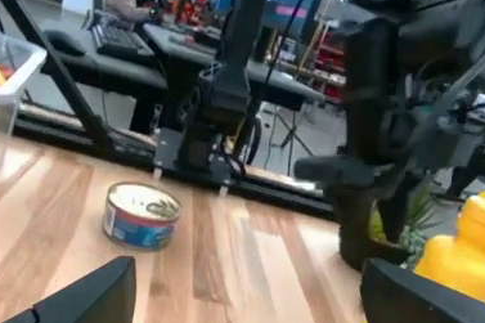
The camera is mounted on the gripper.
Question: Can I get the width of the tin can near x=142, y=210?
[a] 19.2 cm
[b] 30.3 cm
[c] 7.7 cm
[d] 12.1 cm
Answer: [c] 7.7 cm

